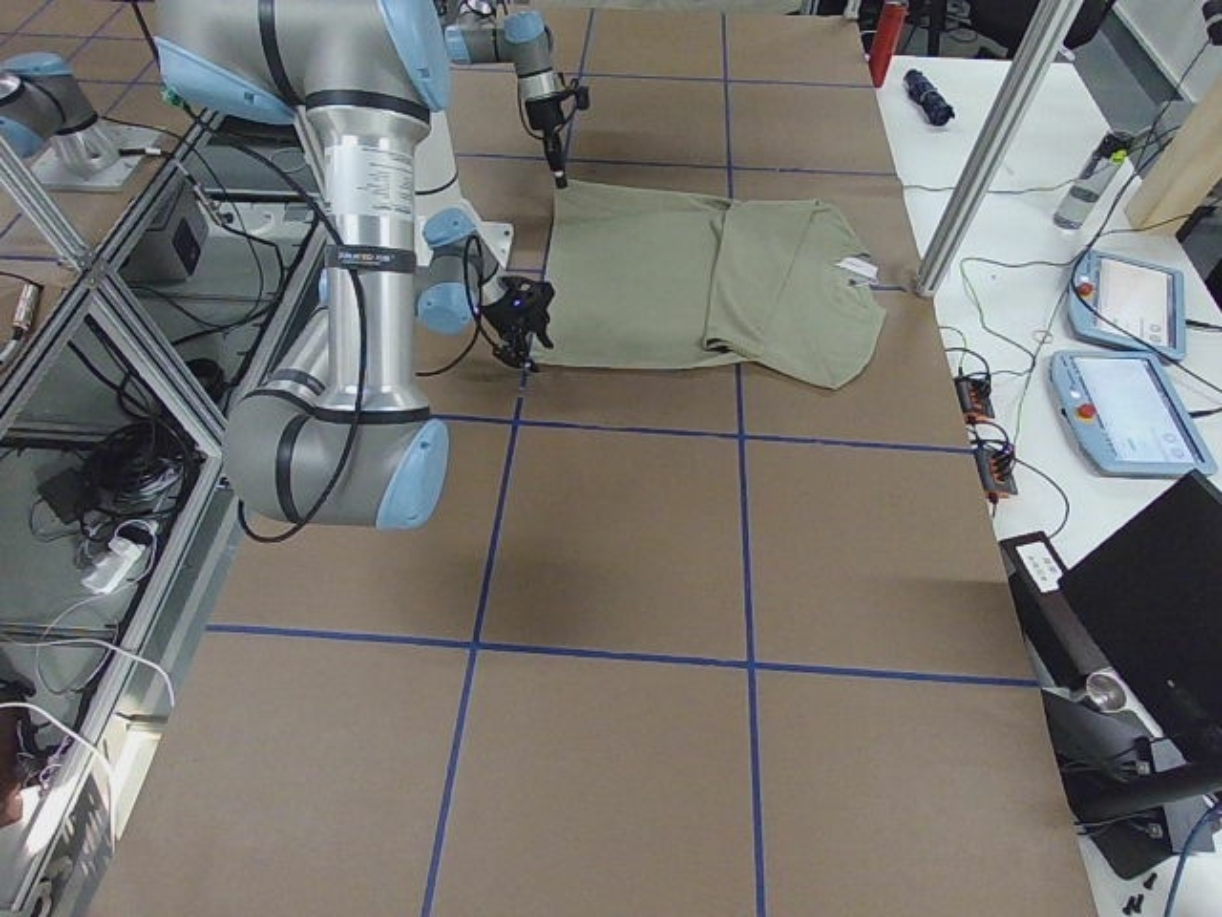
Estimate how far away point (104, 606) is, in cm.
181.0
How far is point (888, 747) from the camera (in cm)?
94.0
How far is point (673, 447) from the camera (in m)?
1.220
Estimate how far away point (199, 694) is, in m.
0.979
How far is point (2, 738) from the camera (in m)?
1.562
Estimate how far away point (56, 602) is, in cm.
181.9
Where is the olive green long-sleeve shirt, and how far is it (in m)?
(787, 285), 1.453 m
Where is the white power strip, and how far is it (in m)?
(121, 554), 1.842 m
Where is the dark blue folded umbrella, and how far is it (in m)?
(936, 107), 1.973 m
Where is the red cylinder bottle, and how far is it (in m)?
(888, 29), 1.973 m
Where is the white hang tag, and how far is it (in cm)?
(850, 262), 148.8 cm
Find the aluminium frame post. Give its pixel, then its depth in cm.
(1043, 33), 101.7 cm
